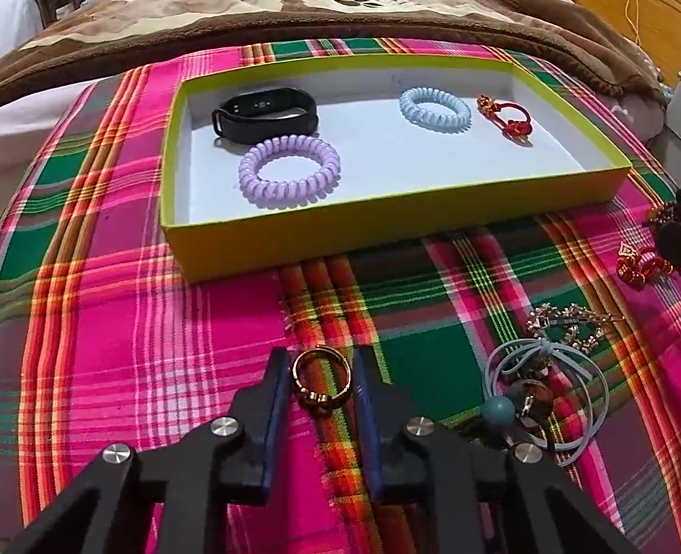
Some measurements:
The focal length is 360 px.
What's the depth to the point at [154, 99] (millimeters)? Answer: 244 mm
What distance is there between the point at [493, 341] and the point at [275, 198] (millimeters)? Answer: 119 mm
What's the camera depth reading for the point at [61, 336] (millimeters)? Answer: 123 mm
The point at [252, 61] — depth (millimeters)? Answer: 283 mm
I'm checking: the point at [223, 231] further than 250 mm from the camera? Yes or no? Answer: no
